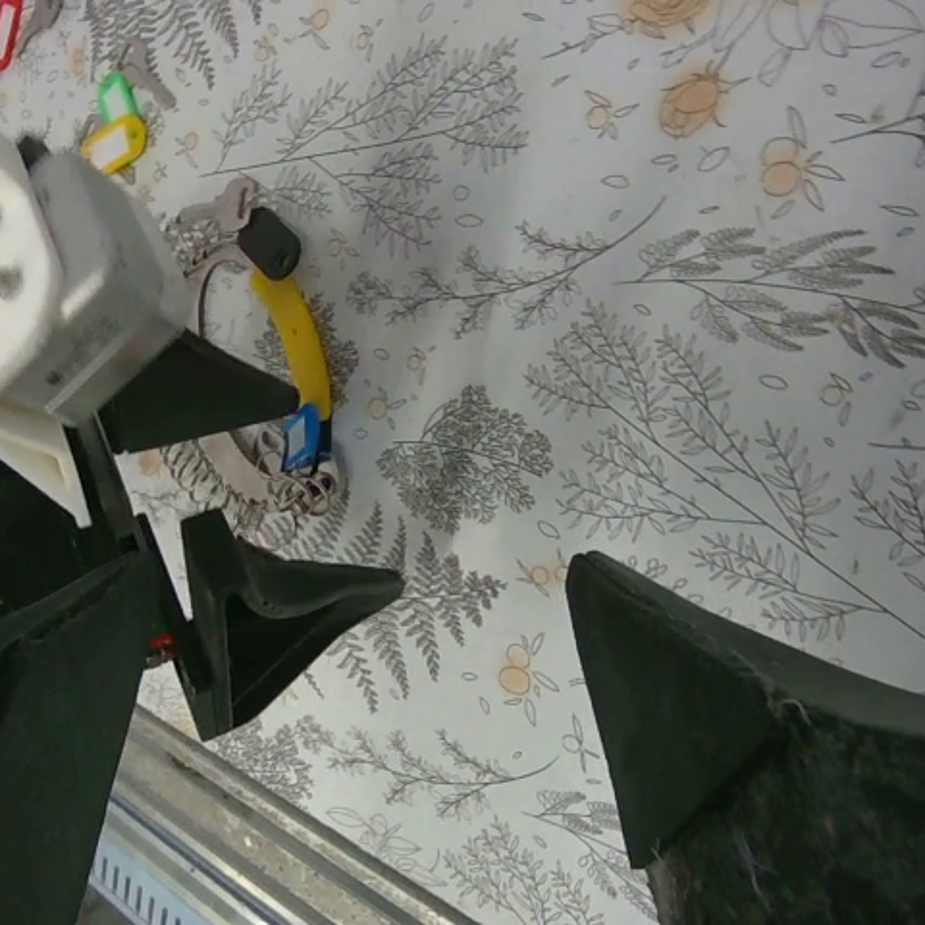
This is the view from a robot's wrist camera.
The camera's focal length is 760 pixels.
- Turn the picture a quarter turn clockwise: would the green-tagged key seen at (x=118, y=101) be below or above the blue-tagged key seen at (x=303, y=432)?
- above
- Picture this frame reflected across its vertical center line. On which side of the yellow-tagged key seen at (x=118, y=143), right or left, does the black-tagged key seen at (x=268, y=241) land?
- left
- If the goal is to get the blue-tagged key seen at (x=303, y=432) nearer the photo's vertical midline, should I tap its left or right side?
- left
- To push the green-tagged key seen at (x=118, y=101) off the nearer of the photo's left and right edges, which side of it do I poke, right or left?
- right
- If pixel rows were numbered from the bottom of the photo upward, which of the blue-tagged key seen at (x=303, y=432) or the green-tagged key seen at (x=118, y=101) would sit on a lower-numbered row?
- the blue-tagged key
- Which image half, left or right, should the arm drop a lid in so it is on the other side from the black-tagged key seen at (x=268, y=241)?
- right
